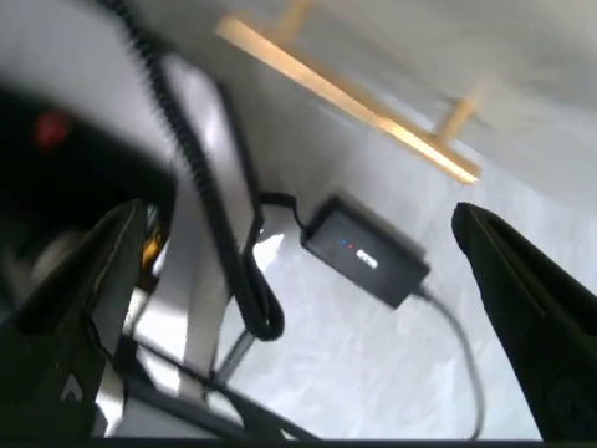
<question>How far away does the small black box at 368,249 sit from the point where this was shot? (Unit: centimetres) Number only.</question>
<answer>71</answer>
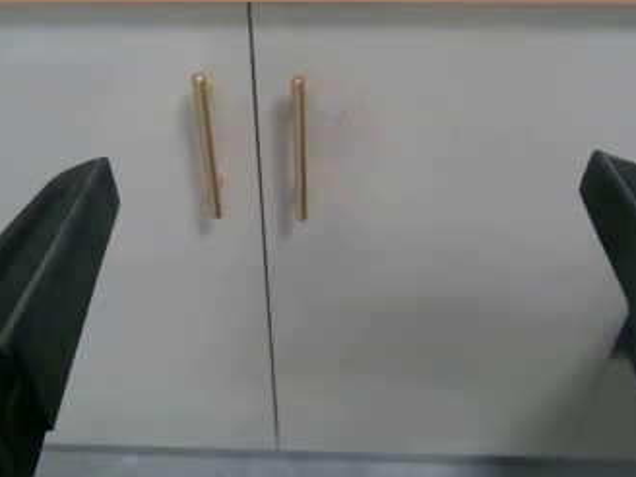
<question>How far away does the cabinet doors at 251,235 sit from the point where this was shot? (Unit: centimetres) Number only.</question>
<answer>64</answer>
